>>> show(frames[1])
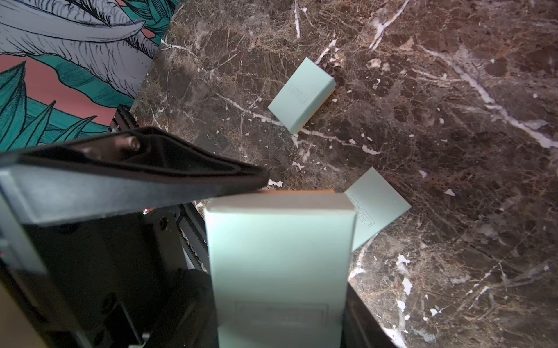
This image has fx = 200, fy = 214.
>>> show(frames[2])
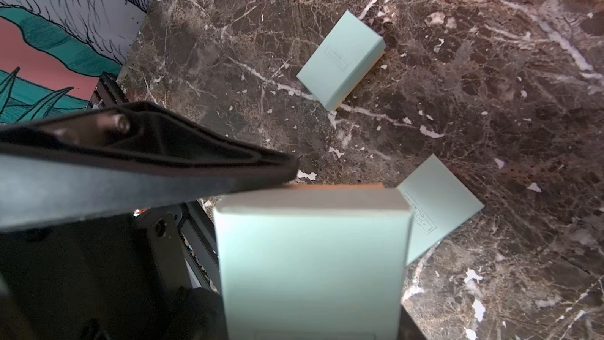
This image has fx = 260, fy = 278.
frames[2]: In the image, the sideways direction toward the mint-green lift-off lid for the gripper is right.
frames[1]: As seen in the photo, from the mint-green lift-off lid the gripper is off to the left.
